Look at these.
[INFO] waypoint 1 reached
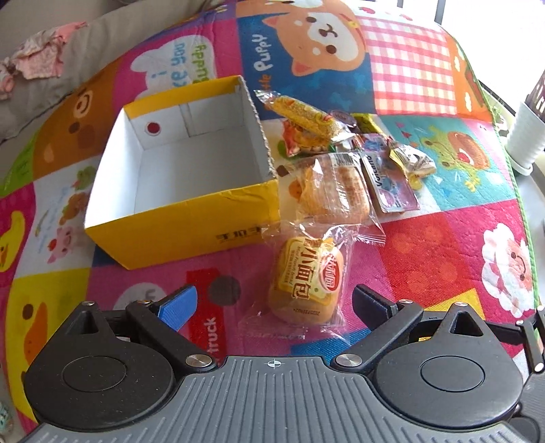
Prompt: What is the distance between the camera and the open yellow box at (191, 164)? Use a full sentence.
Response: Relative to the camera, the open yellow box at (191, 164) sits at a depth of 293 mm.

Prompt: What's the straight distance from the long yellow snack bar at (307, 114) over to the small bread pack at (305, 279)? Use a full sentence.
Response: The straight-line distance between the long yellow snack bar at (307, 114) and the small bread pack at (305, 279) is 199 mm.

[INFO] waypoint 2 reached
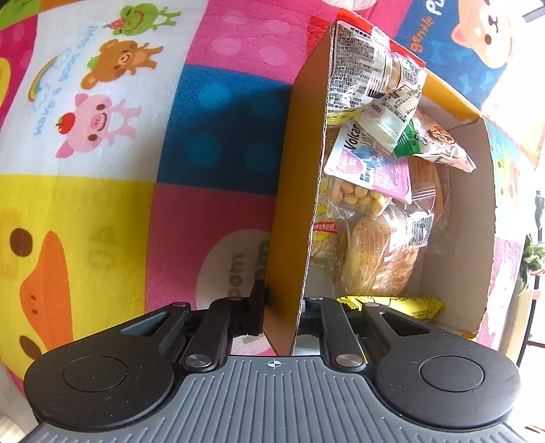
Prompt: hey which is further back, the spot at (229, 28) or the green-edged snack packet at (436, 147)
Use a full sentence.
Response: Looking at the spot at (229, 28) and the green-edged snack packet at (436, 147), the one further back is the spot at (229, 28).

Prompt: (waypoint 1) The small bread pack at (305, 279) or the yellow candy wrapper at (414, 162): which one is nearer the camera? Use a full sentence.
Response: Of the yellow candy wrapper at (414, 162) and the small bread pack at (305, 279), the one nearer the lens is the small bread pack.

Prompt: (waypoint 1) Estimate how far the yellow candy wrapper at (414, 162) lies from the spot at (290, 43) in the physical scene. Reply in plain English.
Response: Straight-line distance, the spot at (290, 43) to the yellow candy wrapper at (414, 162): 244 mm.

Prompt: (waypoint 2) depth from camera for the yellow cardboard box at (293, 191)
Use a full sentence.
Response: The yellow cardboard box at (293, 191) has a depth from the camera of 130 mm.

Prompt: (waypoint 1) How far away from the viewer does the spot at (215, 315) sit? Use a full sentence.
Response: The estimated depth of the spot at (215, 315) from the camera is 199 mm.

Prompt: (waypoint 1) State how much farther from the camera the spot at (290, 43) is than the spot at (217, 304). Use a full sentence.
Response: The difference in camera distance, the spot at (290, 43) minus the spot at (217, 304), is 100 mm.

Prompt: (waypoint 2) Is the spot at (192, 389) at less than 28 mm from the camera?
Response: no

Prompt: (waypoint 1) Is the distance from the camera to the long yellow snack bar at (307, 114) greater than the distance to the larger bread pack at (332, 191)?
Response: yes

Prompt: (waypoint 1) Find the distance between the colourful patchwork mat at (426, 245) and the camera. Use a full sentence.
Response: The depth of the colourful patchwork mat at (426, 245) is 225 mm.

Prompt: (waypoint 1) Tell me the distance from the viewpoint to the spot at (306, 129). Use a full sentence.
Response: The picture puts the spot at (306, 129) at a depth of 289 mm.

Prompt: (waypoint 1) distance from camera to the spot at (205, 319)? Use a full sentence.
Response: Measured from the camera, the spot at (205, 319) is 197 mm away.

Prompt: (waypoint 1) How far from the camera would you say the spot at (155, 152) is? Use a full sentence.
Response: The spot at (155, 152) is at a depth of 309 mm.

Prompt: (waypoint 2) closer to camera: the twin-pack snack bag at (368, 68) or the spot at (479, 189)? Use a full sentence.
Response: Measured from the camera, the closer of the twin-pack snack bag at (368, 68) and the spot at (479, 189) is the twin-pack snack bag at (368, 68).

